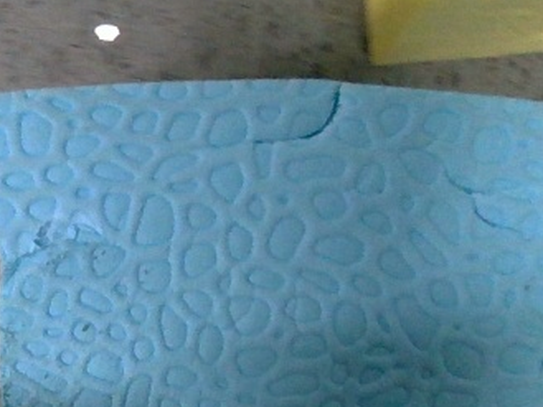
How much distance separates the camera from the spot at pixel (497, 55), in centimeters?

~12.9 centimeters

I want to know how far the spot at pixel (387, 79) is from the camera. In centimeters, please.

~13.1 centimeters

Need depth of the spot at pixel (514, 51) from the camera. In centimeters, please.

~12.9 centimeters

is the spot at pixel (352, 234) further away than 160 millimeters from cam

no

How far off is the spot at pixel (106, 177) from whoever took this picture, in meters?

~0.062 meters

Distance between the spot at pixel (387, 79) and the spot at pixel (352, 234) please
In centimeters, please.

~7.4 centimeters

